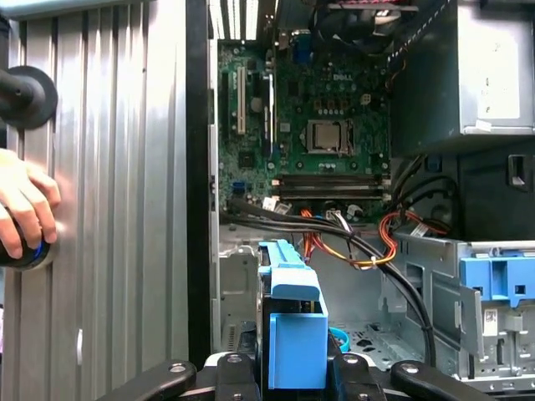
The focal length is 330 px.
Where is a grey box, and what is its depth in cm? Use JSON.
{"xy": [463, 99], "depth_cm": 31.6}
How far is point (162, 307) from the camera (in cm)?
44.8
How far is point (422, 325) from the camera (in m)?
0.34
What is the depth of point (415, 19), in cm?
38.2
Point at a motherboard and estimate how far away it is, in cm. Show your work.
Pixel: (303, 119)
Edges: (303, 35), (303, 205)
Apparent size = 205 - 35 = 170 px
Real size ≈ 21.7 cm
Distance from the camera = focal length × real size / apparent size = 330 × 21.7 / 170 = 42.1 cm
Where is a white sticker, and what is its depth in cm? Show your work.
Pixel: (491, 313)
Edges: (490, 309), (490, 336)
Apparent size = 336 - 309 = 27 px
Real size ≈ 2.5 cm
Distance from the camera = focal length × real size / apparent size = 330 × 2.5 / 27 = 30.6 cm
